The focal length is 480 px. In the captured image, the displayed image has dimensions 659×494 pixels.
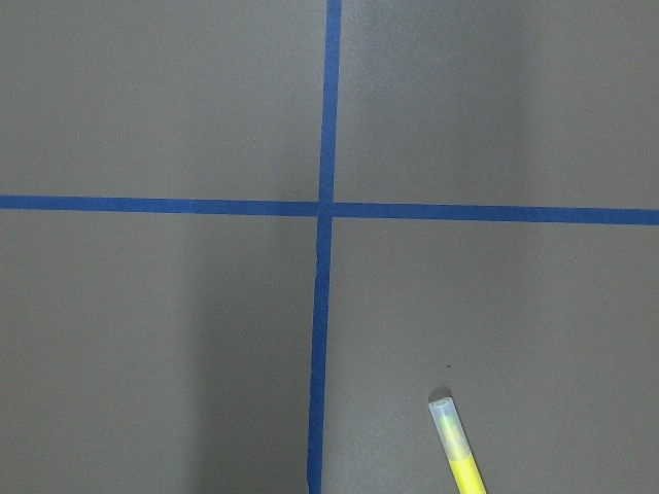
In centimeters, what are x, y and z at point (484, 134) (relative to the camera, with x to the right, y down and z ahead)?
(10.3, -7.4, 31.6)

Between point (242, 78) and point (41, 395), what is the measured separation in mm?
267

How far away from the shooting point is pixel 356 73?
12.84 inches

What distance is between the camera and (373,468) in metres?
0.31

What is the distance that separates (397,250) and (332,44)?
0.15 metres

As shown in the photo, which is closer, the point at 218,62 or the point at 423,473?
the point at 423,473

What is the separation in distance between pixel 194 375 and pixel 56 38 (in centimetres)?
26.7

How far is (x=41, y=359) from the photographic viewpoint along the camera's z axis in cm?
34.0

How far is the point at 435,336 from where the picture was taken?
31.4 centimetres

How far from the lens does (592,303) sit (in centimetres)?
30.5

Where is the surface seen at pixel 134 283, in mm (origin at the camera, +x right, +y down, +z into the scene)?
(-138, 27, 336)

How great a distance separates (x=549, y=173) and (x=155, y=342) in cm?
29.0

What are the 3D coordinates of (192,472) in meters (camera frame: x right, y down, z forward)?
(-0.094, 0.156, 0.325)

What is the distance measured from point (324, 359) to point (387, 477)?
87 millimetres

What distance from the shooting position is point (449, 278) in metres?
0.31

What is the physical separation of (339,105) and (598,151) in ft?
0.57

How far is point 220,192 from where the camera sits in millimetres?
332

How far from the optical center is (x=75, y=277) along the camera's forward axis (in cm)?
34.0

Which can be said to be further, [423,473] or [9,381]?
[9,381]

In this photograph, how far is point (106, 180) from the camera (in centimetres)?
34.1
